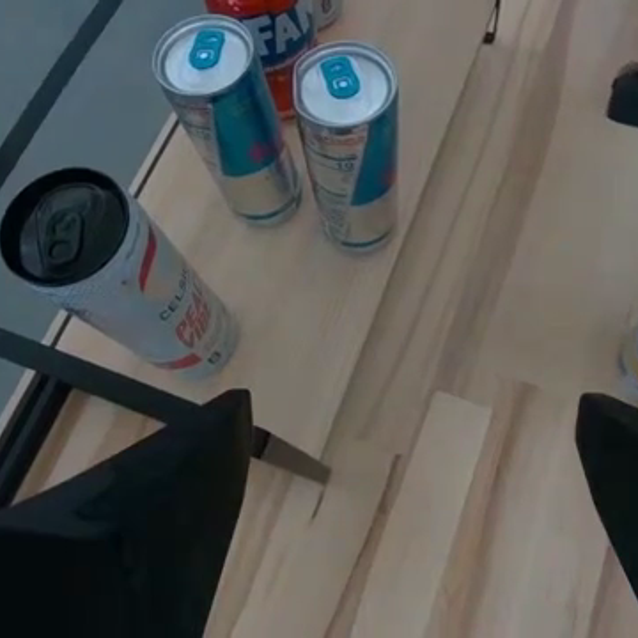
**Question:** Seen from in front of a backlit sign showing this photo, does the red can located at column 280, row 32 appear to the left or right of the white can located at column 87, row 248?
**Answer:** right

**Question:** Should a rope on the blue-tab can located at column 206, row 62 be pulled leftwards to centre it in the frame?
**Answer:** no

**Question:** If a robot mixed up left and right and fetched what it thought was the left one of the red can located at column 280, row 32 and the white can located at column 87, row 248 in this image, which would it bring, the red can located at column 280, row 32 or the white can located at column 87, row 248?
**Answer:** the red can

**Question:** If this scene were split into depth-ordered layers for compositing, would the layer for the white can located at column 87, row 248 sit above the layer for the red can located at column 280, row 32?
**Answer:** yes

